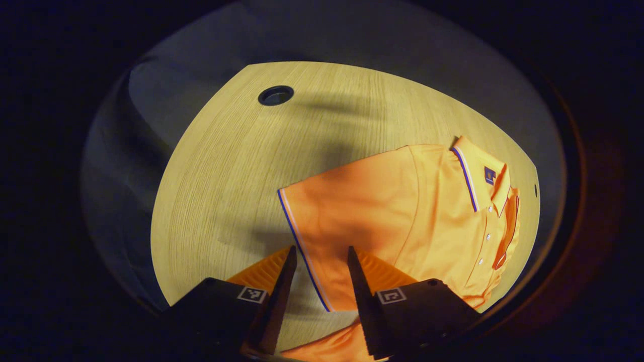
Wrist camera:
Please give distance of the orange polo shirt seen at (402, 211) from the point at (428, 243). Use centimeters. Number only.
5.1

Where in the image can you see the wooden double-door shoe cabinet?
wooden double-door shoe cabinet not found

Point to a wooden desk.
(241, 165)

